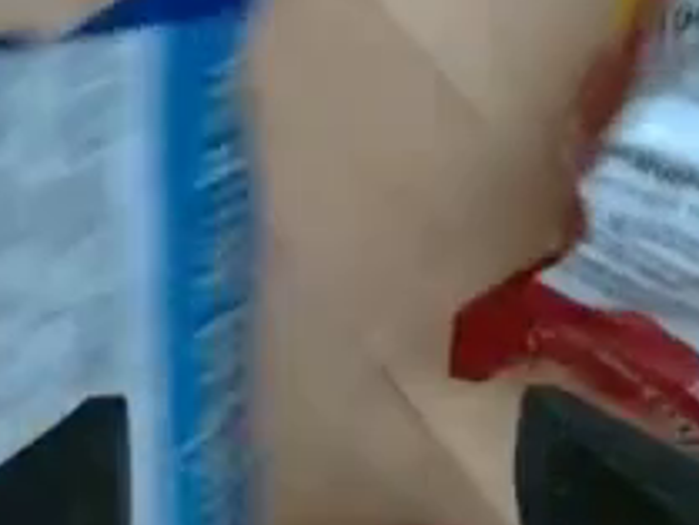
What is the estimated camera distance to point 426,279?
0.675ft

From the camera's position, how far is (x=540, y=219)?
213mm

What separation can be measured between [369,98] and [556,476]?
0.406ft

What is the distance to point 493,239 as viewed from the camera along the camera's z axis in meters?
0.21

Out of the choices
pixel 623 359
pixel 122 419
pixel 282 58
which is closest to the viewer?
pixel 122 419

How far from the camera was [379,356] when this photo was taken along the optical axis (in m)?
0.20

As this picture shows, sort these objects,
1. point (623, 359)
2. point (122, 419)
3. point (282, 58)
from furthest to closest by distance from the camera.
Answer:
1. point (282, 58)
2. point (623, 359)
3. point (122, 419)

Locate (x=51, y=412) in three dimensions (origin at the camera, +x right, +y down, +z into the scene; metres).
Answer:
(-0.052, 0.026, 0.184)

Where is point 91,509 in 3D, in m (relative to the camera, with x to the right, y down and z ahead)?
(-0.020, 0.019, 0.081)

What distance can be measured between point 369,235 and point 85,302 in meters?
0.05

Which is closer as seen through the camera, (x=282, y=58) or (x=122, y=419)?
(x=122, y=419)

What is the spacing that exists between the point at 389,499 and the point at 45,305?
0.232ft

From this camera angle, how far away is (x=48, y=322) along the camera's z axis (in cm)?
18.6

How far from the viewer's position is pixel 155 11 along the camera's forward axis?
0.662 ft

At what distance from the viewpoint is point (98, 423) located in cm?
9.4

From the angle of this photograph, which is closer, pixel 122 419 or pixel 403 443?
pixel 122 419

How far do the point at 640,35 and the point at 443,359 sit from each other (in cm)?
6.6

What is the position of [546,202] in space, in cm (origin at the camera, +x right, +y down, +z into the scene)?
(3.7, -1.2, 21.4)

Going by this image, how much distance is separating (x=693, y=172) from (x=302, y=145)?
69 millimetres

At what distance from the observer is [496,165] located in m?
0.21

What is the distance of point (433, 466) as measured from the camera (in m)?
0.20

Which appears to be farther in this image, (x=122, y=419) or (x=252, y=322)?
(x=252, y=322)

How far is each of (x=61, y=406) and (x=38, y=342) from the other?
12mm
